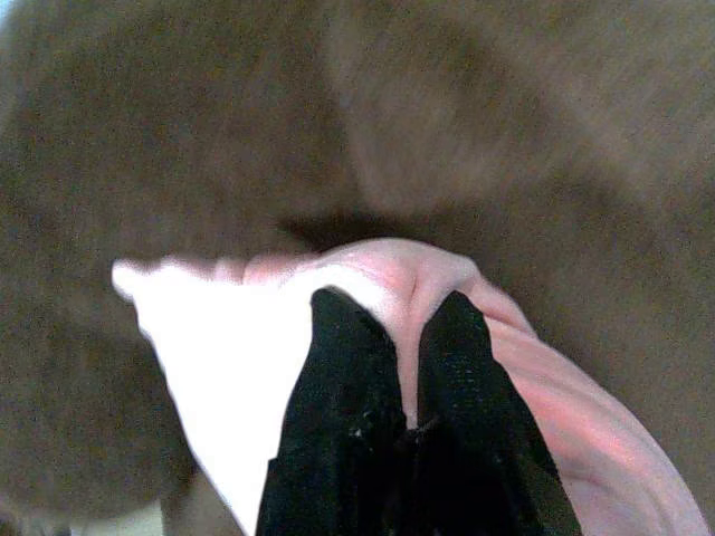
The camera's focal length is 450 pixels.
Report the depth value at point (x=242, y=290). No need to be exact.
About 0.18 m from the camera.

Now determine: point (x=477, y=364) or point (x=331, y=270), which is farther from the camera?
point (x=331, y=270)

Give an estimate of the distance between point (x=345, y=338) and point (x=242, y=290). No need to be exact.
roughly 0.11 m

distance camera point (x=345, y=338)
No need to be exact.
Approximately 0.07 m.

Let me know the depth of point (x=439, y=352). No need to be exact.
Roughly 0.07 m from the viewpoint.

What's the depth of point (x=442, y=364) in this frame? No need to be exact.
Estimated at 0.07 m.

